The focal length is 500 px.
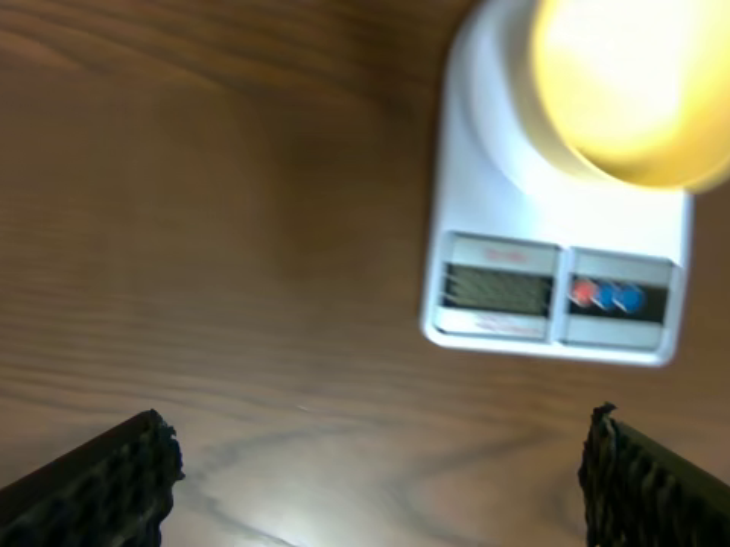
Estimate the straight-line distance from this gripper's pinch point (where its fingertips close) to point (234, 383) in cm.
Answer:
19.0

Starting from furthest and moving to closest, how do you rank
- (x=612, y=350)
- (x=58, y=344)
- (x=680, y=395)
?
(x=680, y=395)
(x=612, y=350)
(x=58, y=344)

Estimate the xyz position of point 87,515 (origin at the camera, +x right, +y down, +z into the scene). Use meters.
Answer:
(-0.044, 0.039, 0.080)

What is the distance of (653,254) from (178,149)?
0.897 ft

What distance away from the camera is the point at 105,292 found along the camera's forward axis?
26.3 cm

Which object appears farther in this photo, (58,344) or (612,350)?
(612,350)

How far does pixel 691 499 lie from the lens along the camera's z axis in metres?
0.07

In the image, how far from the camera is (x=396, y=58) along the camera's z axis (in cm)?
28.8

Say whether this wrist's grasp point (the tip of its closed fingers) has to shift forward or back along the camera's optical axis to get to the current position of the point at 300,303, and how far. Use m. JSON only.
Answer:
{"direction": "forward", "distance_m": 0.180}

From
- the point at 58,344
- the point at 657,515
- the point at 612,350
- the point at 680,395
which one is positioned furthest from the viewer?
the point at 680,395

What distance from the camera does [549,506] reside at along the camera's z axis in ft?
0.94

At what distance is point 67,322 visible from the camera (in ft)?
0.85

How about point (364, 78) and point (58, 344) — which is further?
point (364, 78)

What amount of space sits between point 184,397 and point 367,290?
11.3 centimetres

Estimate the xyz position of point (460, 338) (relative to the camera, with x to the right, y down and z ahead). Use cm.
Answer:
(5.2, 3.5, 26.9)

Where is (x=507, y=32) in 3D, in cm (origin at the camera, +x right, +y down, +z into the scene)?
(6.9, -11.8, 23.7)

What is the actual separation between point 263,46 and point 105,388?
204 mm

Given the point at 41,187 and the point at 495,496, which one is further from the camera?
the point at 495,496

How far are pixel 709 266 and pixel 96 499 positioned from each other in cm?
35.0

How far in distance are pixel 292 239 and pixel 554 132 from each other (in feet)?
0.47

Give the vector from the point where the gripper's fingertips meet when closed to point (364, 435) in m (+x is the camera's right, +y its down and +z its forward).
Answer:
(-0.003, 0.056, 0.180)

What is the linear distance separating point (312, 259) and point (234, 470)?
0.12m

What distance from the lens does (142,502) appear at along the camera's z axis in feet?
0.31

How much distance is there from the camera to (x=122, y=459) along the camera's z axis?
0.09 meters

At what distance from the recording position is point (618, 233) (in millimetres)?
275

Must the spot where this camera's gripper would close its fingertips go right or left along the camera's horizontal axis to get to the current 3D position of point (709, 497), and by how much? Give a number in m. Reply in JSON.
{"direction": "right", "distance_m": 0.046}

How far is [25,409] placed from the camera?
256 mm
